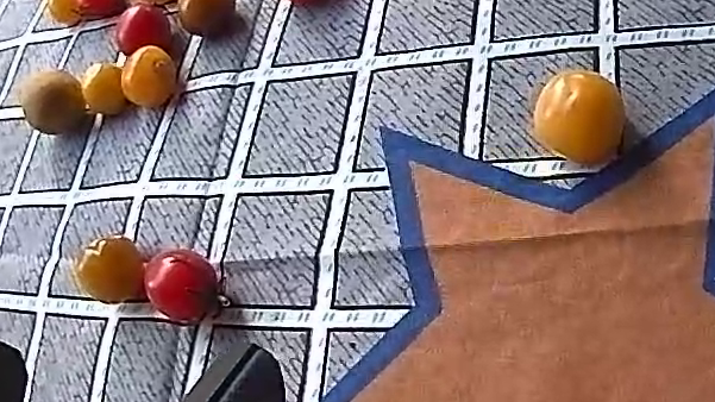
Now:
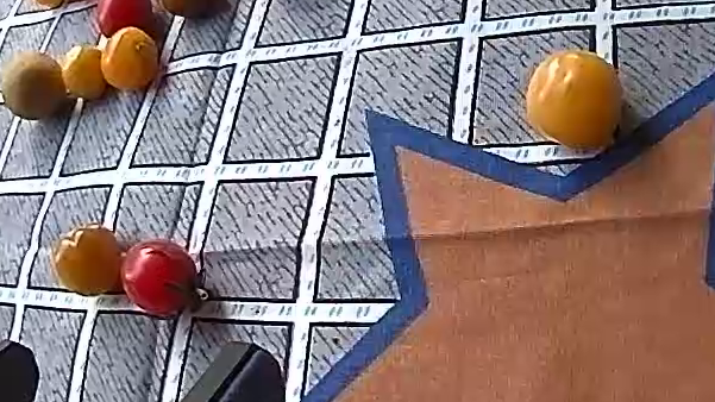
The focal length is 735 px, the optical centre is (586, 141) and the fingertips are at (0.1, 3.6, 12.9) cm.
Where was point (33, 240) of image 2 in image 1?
[54, 251]
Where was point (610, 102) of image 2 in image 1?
[613, 120]
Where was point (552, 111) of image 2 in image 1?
[557, 128]
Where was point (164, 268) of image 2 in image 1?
[187, 276]
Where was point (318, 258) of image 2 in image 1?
[335, 267]
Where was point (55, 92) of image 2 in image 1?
[73, 107]
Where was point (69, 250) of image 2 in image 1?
[92, 259]
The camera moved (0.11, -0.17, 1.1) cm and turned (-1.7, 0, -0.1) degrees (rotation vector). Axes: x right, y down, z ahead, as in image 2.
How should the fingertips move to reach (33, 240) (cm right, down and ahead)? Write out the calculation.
Same point in image 1: (54, 251)
Lens distortion: too large to triangulate
Depth by eye ≈ 19.8 cm
Right of the camera ≈ -19.0 cm
Down from the camera ≈ 3.4 cm
Offset = (right, down, depth) − fingertips = (-19.0, 3.4, 19.8) − (0.1, 3.6, 12.9) = (-19.1, -0.2, 6.9) cm
Between the fingers? no
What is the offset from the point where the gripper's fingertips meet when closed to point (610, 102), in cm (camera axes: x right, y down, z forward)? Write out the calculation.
Same point in image 1: (613, 120)
Lens distortion: small
Corrected for the turn = (613, 120) rotated by (1.7, 0, 0.1) degrees = (613, 98)
Disparity in y = 98 − 102 = -4 px, too small to triangulate
Depth by eye ≈ 17.9 cm
Right of the camera = (x − centre x) × depth ÷ focal length = (610 − 586) × 17.9 ÷ 735 = 0.6 cm
Down from the camera = (y − centre y) × depth ÷ focal length = (102 − 141) × 17.9 ÷ 735 = -0.9 cm
Offset = (right, down, depth) − fingertips = (0.6, -0.9, 17.9) − (0.1, 3.6, 12.9) = (0.5, -4.5, 5.0) cm
Between the fingers? no
